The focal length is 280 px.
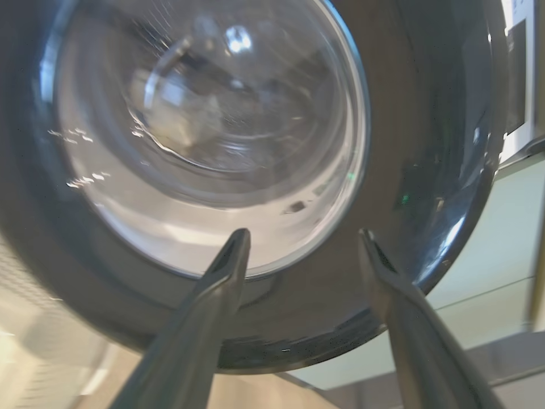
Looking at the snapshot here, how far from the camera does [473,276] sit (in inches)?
23.29

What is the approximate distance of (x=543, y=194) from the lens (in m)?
0.414

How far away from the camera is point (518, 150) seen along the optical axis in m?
0.383

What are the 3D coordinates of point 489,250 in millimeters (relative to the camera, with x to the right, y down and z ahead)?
(448, 96, 520)

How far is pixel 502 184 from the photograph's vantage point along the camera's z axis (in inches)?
15.57

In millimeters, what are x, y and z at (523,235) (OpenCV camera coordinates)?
(501, 63, 488)

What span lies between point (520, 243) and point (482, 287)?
171mm

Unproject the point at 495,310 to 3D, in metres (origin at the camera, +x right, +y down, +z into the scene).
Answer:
(0.622, 0.300, 0.699)

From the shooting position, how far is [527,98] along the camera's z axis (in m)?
0.331

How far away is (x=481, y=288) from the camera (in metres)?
0.628

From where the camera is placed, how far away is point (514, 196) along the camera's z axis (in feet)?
1.364

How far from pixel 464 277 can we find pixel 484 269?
0.046 metres

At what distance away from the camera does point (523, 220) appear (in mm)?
456

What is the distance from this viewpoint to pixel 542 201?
1.391 ft
